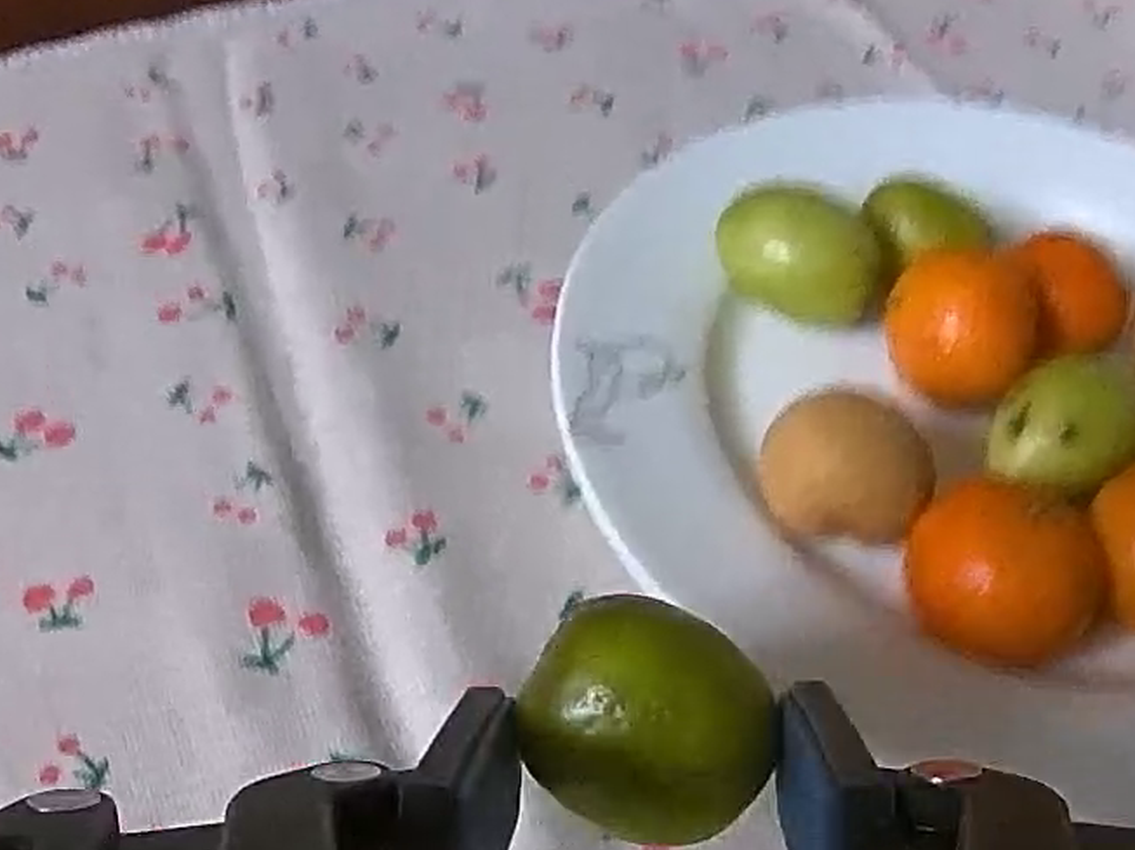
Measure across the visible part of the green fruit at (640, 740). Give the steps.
True span ~ 2.6 cm
Opposite edges: (590, 823), (709, 627)
Span in pixels = sqrt((709 - 590)**2 + (823 - 627)**2) = 229 px
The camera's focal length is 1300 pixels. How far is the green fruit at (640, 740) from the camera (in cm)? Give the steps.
Distance from the camera = focal length * true span / span in pixels = 1300 * 2.6 / 229 = 14.8 cm
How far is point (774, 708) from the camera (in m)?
0.145
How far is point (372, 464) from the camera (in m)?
0.241
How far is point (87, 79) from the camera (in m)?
0.328
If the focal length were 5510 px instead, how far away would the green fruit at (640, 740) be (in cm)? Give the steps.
Distance from the camera = focal length * true span / span in pixels = 5510 * 2.6 / 229 = 62.6 cm
